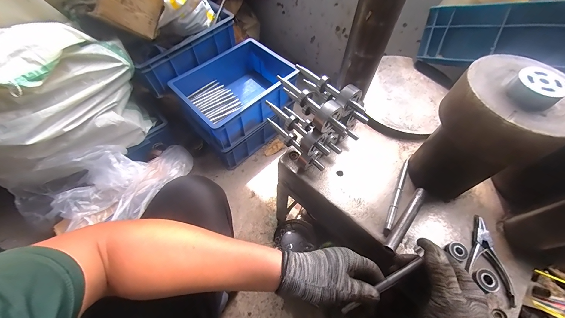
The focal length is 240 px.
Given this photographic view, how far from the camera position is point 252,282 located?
1.043ft

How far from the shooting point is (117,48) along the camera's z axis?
0.68 metres

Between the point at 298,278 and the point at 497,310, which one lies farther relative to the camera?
the point at 497,310

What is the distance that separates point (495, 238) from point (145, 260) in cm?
56.4

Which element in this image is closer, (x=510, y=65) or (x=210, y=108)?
(x=510, y=65)

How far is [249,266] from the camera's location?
1.036 ft

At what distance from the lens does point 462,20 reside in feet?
1.76

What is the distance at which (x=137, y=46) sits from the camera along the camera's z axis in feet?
2.61

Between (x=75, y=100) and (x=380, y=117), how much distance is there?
80.4 centimetres

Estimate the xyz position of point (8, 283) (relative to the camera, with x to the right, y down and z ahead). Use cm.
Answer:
(-24.0, 10.9, 20.8)

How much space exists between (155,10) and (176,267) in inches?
29.55

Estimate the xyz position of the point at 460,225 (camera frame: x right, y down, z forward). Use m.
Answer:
(0.325, 0.121, 0.435)

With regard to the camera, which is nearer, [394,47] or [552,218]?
[552,218]

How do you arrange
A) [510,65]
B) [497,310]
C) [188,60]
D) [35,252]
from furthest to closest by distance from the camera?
1. [188,60]
2. [497,310]
3. [510,65]
4. [35,252]

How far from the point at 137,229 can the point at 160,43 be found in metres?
0.77

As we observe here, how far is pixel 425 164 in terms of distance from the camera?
43.5 centimetres

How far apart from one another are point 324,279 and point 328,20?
3.619 ft

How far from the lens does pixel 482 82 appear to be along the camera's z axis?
0.32 meters

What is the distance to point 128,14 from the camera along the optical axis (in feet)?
2.11

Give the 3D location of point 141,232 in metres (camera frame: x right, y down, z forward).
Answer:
(-0.189, 0.098, 0.319)

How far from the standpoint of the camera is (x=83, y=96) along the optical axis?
667 mm

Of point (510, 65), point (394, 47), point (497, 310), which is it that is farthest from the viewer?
point (394, 47)

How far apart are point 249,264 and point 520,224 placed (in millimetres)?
460
